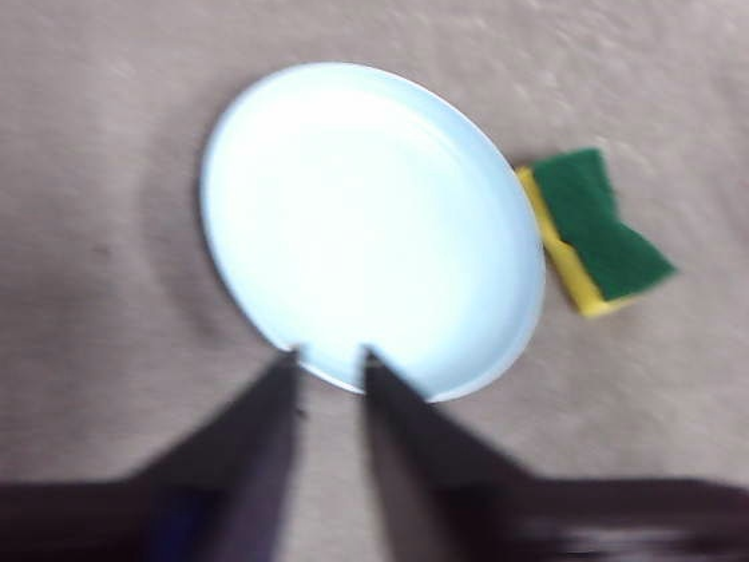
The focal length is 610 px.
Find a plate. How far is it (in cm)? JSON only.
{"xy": [368, 220], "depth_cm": 35.0}
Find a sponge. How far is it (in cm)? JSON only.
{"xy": [599, 230], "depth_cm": 38.1}
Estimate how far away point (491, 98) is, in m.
0.449
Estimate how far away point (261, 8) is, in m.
0.400
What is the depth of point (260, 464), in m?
0.086
